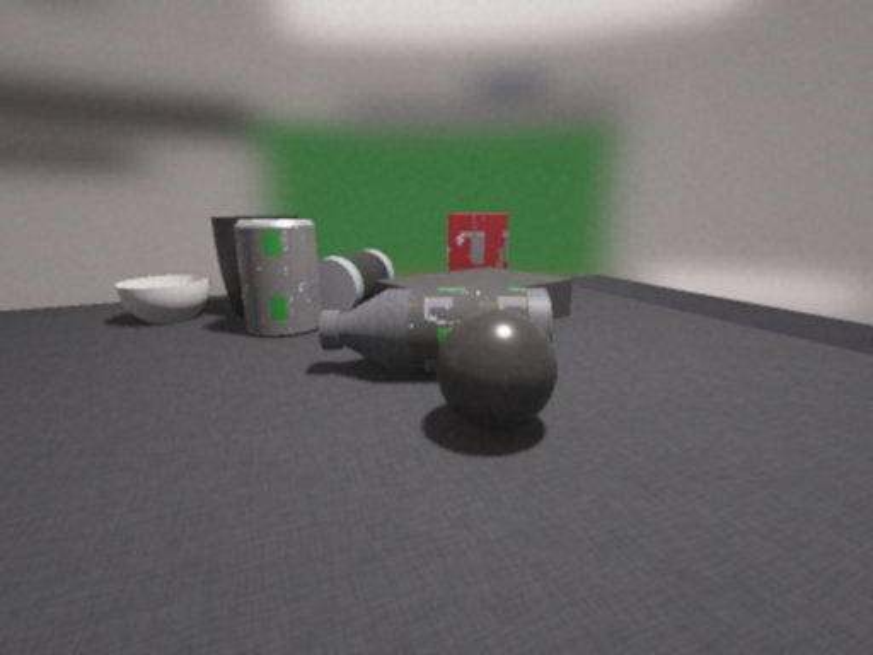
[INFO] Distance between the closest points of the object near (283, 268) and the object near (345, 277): 17 millimeters
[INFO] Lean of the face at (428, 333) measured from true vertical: 11°
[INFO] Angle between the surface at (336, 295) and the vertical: 0°
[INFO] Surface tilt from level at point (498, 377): 78°
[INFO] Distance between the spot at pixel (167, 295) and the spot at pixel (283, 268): 152 millimeters
